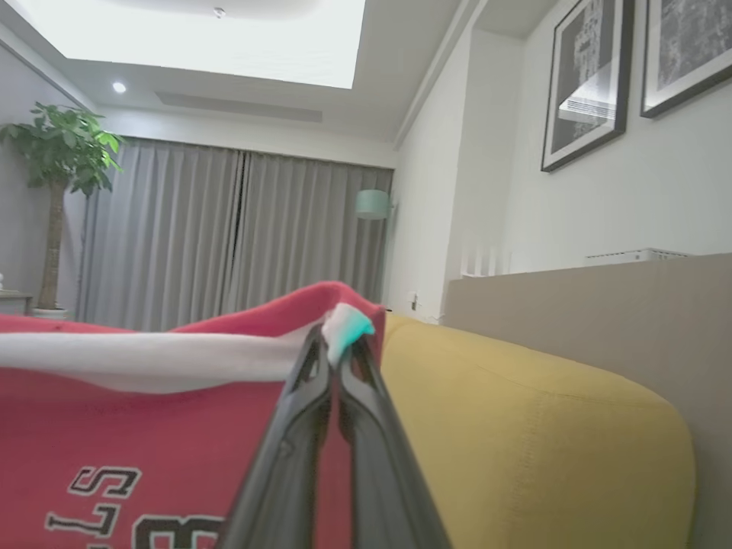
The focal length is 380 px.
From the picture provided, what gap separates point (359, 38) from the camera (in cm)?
249.6

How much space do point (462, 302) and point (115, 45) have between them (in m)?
2.960

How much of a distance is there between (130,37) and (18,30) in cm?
83.8

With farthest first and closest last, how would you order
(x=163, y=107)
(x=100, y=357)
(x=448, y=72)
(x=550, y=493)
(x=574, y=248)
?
1. (x=163, y=107)
2. (x=448, y=72)
3. (x=574, y=248)
4. (x=550, y=493)
5. (x=100, y=357)

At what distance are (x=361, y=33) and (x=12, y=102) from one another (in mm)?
2537

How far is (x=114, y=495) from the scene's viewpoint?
3.98 inches

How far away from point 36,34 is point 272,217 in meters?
2.193

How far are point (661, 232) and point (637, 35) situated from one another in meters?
0.655

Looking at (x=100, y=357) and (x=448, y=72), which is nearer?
(x=100, y=357)

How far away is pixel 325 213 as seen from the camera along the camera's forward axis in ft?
12.353

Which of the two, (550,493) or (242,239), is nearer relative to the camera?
(550,493)

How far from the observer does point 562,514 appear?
51.6 cm

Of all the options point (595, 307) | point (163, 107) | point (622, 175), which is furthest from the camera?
point (163, 107)

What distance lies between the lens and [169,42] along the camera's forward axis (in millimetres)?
2573

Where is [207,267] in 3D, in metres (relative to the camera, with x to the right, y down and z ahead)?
(-1.557, -0.073, 3.581)

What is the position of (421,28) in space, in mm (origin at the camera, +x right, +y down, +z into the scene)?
(330, -1494, 2425)

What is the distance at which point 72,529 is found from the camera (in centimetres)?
9.7

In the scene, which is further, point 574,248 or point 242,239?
point 242,239

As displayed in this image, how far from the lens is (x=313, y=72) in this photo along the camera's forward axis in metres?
2.866

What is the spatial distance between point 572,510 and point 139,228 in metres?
3.971

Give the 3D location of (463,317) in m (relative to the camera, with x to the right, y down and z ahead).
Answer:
(0.414, 0.188, 1.647)

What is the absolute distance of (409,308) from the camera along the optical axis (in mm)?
2523

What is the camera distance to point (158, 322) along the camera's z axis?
11.290 ft
